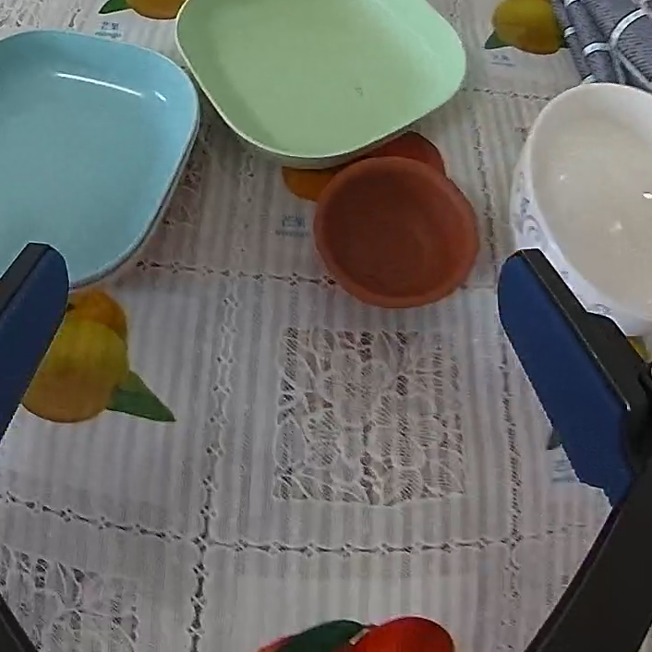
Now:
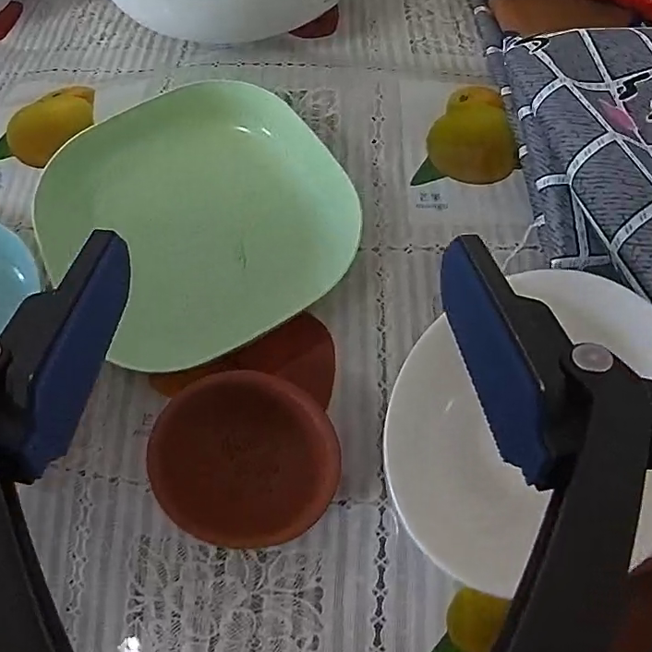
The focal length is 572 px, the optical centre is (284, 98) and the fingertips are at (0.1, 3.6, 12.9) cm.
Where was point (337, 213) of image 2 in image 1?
[439, 55]
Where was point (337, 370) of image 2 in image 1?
[448, 176]
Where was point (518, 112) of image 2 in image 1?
[565, 1]
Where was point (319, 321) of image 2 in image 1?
[426, 138]
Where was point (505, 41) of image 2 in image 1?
out of view
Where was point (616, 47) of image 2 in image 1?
out of view
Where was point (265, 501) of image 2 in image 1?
[416, 267]
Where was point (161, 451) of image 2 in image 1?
[325, 222]
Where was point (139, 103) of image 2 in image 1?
out of view
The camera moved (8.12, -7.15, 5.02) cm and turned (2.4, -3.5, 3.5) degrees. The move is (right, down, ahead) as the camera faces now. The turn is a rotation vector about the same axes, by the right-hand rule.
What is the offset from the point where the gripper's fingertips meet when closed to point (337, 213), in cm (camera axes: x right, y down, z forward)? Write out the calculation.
Same point in image 1: (439, 55)
Lens distortion: small
With the camera's turn undone = (439, 55) rotated by (-2.4, 3.5, -3.5) degrees = (474, 68)
Parallax in y = 68 - 213 = -145 px
Pixels from centre = 68 - 98 = -30 px
Depth = (focal length * move down - pixels from centre * move ahead) / parallax = (572 * (-7.15) - (-30) * 5.02) / (-145) = (-4089.8 - (-150.6)) / (-145) = -3939.2 / (-145) = 27.2 cm
Right of the camera: about 2.6 cm
Down from the camera: about 5.6 cm
From the fingertips = (right, down, depth) - fingertips = (2.6, 5.6, 27.2) - (0.1, 3.6, 12.9) = (2.5, 2.0, 14.3) cm
Is that point where the fingertips would close? no
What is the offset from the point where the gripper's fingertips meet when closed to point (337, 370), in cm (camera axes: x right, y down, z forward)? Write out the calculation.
Same point in image 1: (448, 176)
Lens distortion: too large to triangulate
Depth: about 22.7 cm
Right of the camera: about 2.3 cm
Down from the camera: about 11.8 cm
From the fingertips = (right, down, depth) - fingertips = (2.3, 11.8, 22.7) - (0.1, 3.6, 12.9) = (2.2, 8.2, 9.8) cm
Is that point where the fingertips would close? no
